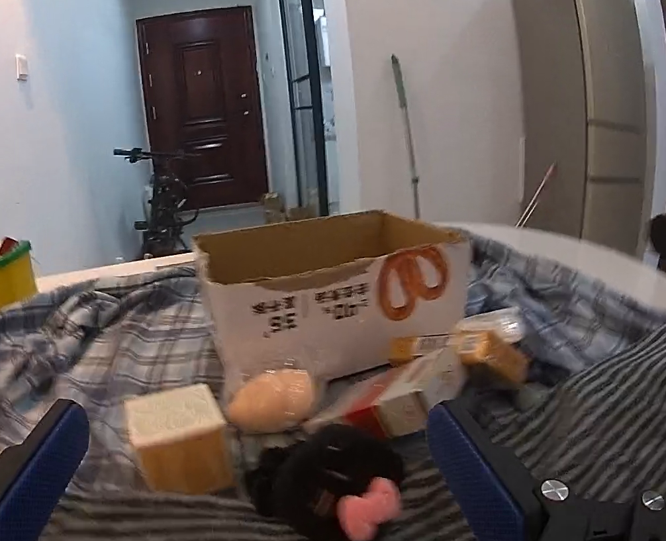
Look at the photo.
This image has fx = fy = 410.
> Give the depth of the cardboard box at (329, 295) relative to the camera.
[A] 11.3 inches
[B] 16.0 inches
[A] 11.3 inches
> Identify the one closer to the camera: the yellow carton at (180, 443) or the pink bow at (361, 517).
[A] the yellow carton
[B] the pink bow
[B] the pink bow
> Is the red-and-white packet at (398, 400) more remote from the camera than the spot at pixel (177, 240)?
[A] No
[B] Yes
[A] No
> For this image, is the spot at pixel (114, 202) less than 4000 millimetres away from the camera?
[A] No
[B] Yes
[B] Yes
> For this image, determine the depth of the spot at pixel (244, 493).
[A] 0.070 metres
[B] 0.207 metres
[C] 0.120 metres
[B] 0.207 metres
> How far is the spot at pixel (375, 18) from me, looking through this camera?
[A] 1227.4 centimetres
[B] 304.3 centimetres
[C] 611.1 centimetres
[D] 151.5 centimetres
[D] 151.5 centimetres
